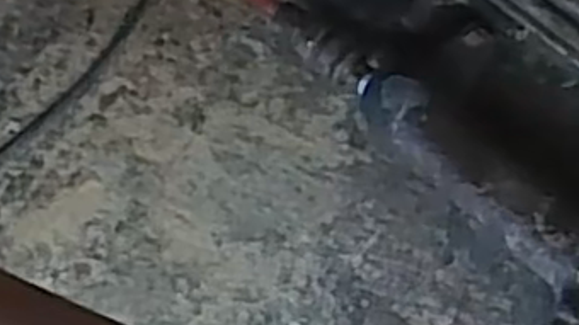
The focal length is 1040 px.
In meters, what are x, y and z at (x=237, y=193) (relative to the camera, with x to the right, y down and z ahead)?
(-0.025, 0.015, 0.512)

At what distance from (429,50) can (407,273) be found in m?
0.108

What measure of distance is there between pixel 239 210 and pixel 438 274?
0.101 metres

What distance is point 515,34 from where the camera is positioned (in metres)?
0.511

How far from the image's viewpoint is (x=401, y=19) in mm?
525

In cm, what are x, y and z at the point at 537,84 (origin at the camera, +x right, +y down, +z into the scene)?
(12.6, -4.0, 51.9)

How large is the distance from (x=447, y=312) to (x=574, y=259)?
0.224 feet

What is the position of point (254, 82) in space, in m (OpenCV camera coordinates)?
(-0.018, -0.041, 0.529)

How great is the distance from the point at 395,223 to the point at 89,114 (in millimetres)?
164

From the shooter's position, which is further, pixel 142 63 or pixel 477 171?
pixel 142 63

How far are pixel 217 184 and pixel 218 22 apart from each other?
3.44 inches

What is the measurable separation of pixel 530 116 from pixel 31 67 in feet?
0.832

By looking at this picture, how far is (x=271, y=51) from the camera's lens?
0.535m

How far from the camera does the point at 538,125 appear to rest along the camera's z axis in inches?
19.38

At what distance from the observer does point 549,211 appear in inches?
17.88

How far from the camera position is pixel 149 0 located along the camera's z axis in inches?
21.56

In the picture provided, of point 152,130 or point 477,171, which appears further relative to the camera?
point 152,130

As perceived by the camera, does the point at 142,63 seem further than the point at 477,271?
Yes

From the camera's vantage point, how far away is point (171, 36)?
21.30 inches

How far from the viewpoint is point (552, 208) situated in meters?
0.455

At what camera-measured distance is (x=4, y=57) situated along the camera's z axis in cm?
54.8
